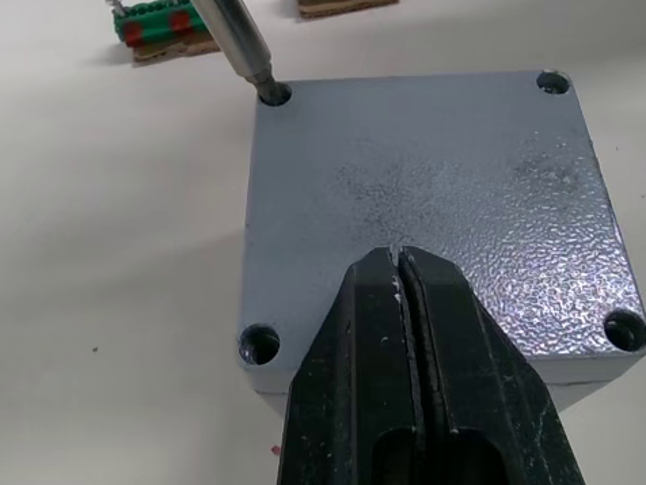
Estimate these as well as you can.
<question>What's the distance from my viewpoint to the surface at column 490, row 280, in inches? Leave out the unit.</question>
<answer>3.9</answer>
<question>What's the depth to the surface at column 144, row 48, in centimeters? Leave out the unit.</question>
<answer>20.4</answer>
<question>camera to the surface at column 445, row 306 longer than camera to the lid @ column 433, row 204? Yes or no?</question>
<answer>No.</answer>
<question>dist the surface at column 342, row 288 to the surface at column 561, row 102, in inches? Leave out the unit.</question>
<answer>2.8</answer>
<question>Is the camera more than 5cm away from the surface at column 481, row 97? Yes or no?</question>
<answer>Yes.</answer>
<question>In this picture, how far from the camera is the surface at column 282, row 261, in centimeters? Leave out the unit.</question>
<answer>10.4</answer>
